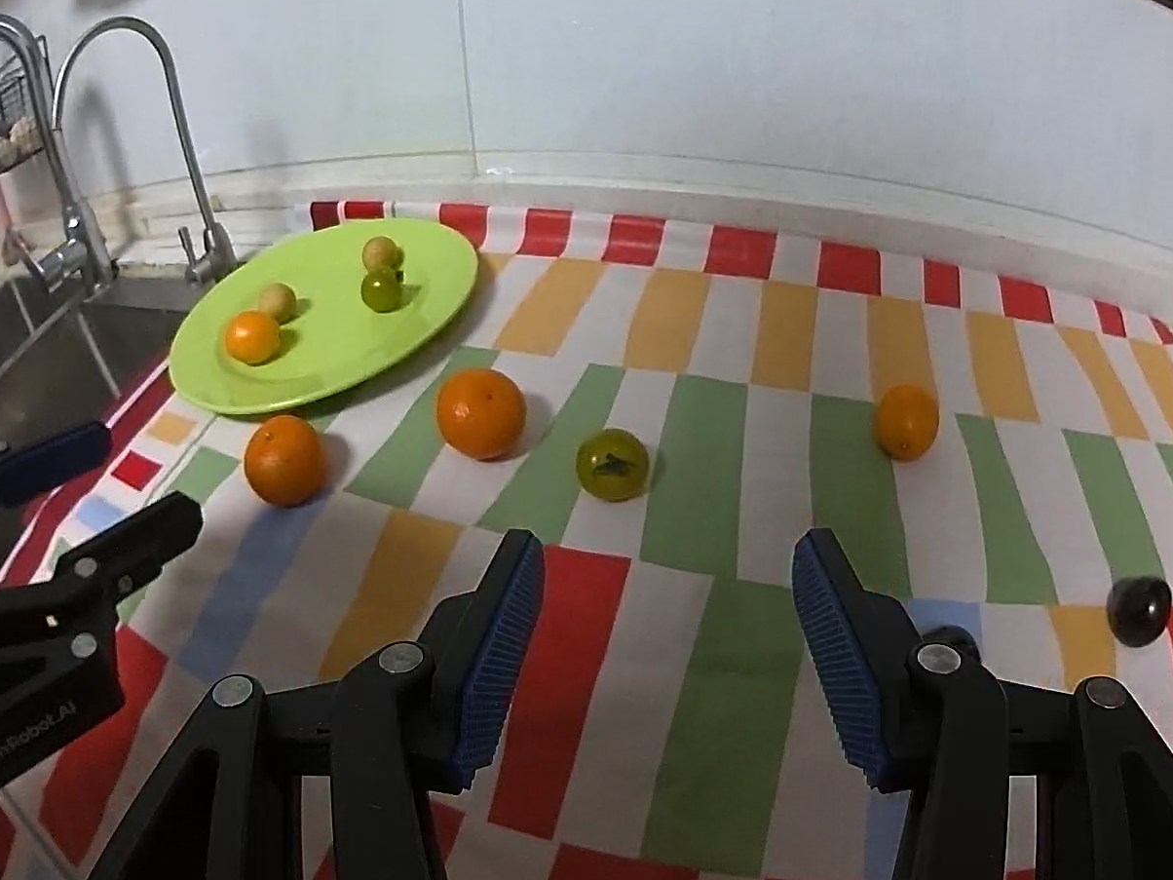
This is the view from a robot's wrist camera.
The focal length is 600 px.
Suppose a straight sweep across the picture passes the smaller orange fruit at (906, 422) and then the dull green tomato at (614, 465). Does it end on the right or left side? Left.
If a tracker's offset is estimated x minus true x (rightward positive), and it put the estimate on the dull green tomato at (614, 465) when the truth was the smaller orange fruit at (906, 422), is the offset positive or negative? Negative.
